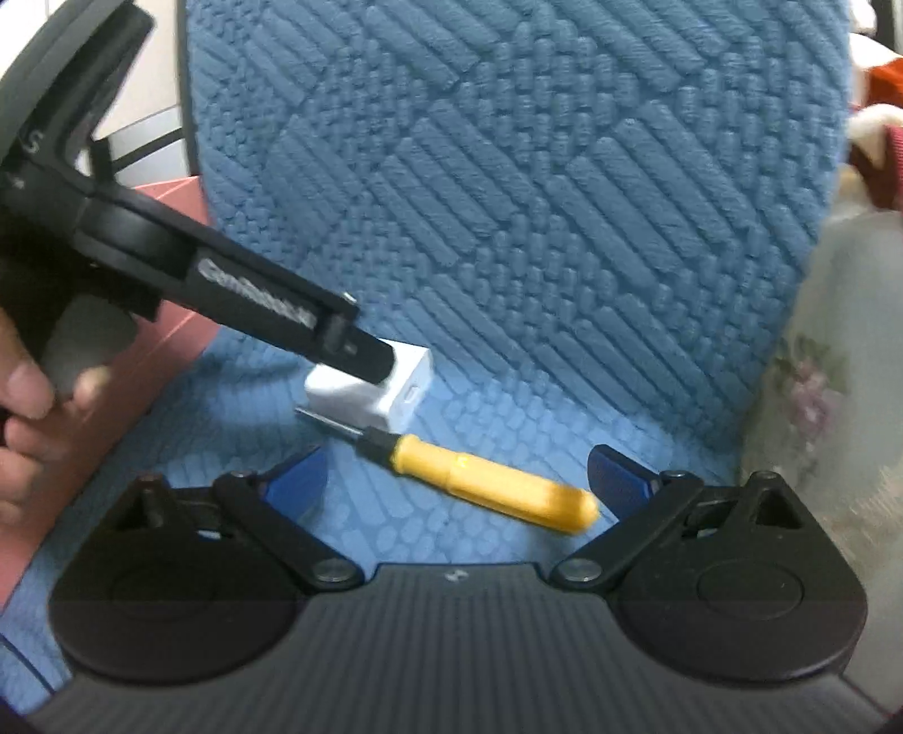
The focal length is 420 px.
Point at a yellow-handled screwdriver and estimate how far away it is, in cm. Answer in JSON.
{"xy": [515, 493], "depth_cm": 15.2}
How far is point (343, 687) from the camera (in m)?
0.04
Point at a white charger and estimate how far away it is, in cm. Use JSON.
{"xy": [387, 406], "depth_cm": 17.8}
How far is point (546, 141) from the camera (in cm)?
14.3
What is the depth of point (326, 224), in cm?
19.7
